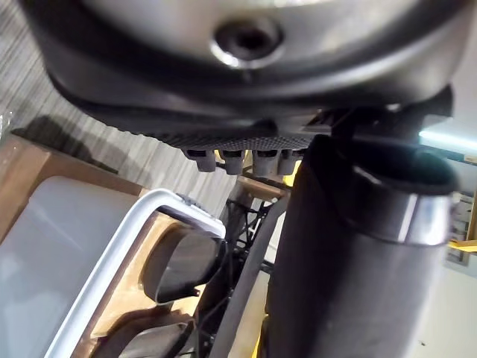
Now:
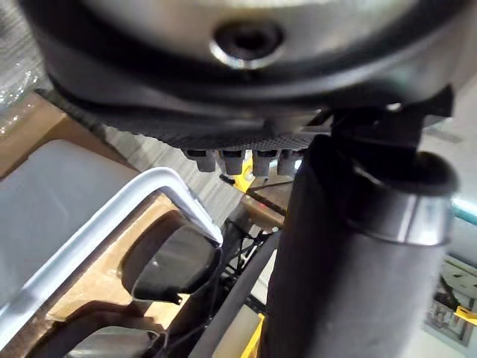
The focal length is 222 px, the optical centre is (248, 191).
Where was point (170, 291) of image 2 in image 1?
[187, 288]
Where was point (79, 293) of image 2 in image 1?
[112, 311]
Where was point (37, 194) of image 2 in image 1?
[49, 234]
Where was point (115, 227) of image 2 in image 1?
[126, 252]
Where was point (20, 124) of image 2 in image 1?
[11, 169]
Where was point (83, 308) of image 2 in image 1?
[118, 321]
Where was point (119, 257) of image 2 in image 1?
[137, 274]
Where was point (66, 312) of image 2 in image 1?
[106, 327]
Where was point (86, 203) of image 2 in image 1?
[95, 236]
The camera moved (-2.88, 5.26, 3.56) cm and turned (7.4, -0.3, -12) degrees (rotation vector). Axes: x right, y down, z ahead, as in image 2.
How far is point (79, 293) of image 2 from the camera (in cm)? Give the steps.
Same point in image 1: (112, 311)
Lens distortion: small
Corrected for the turn = (112, 311) rotated by (-7.4, 0.3, 12) degrees = (77, 316)
Parallax in y = 316 - 293 = 23 px
Pixels from centre = 316 - 191 = 125 px
Depth = (focal length * move down - pixels from centre * move ahead) / parallax = (222 * 5.26 - 125 * 3.56) / 23 = (1167.72 - 445) / 23 = 722.72 / 23 = 31.4 cm
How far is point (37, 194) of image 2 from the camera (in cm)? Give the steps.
Same point in image 1: (49, 234)
Lens distortion: small
Corrected for the turn = (49, 234) rotated by (-7.4, 0.3, 12) degrees = (39, 220)
Parallax in y = 220 - 194 = 26 px
Pixels from centre = 220 - 191 = 29 px
Depth = (focal length * move down - pixels from centre * move ahead) / parallax = (222 * 5.26 - 29 * 3.56) / 26 = (1167.72 - 103.24) / 26 = 1064.48 / 26 = 40.9 cm
